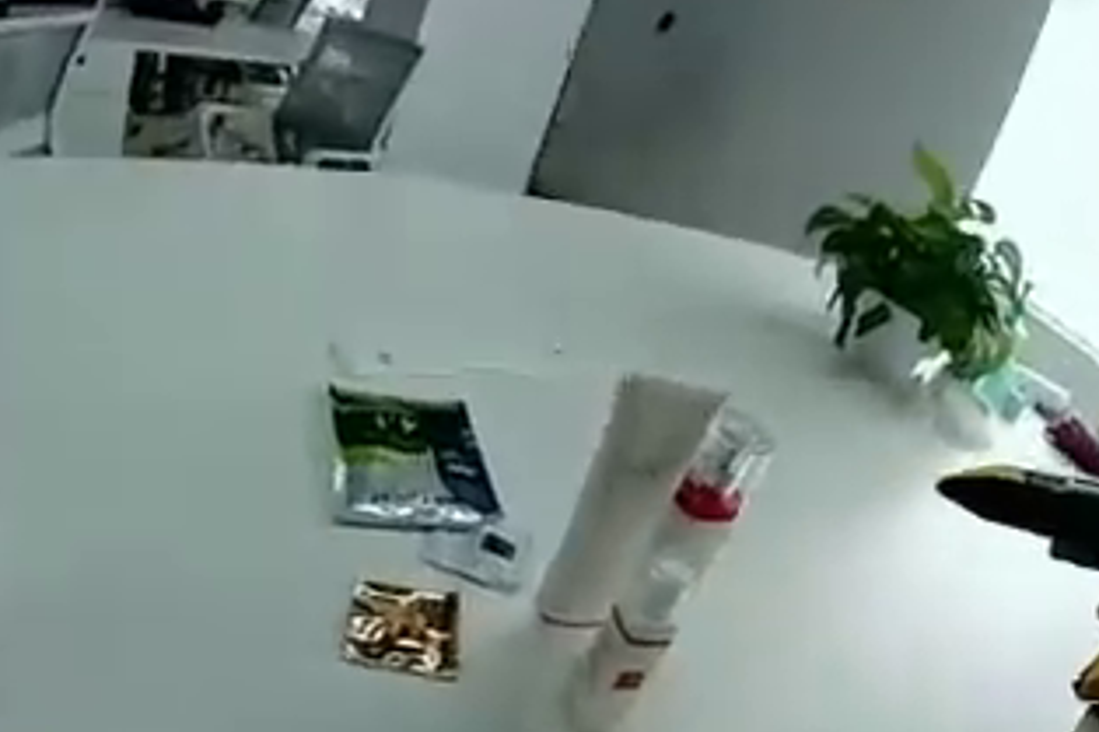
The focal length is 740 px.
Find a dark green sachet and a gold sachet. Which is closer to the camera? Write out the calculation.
Dark green sachet: pixel (411, 457), depth ≈ 53.7 cm
Gold sachet: pixel (404, 632), depth ≈ 40.6 cm
Depths: 40.6 < 53.7
Closer to the camera: gold sachet
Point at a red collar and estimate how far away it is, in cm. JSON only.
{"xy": [698, 506], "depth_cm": 37.7}
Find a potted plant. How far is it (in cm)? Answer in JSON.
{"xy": [922, 267], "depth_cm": 96.6}
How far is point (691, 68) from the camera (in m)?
3.06
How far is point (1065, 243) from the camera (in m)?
1.92
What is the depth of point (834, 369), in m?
1.06
